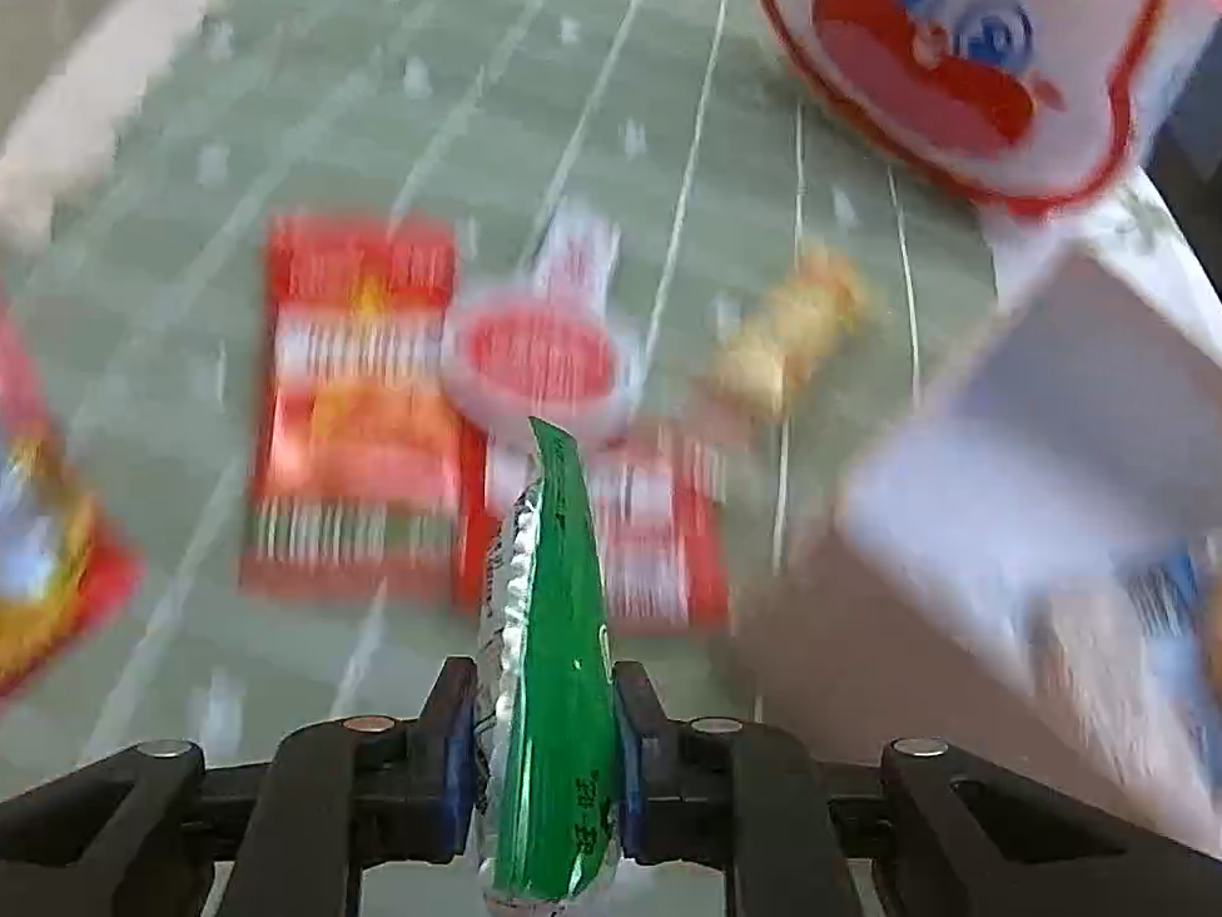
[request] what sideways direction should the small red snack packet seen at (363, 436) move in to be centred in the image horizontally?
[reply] right
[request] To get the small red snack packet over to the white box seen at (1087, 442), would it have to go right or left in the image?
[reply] right
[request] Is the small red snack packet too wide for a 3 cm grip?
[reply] Yes
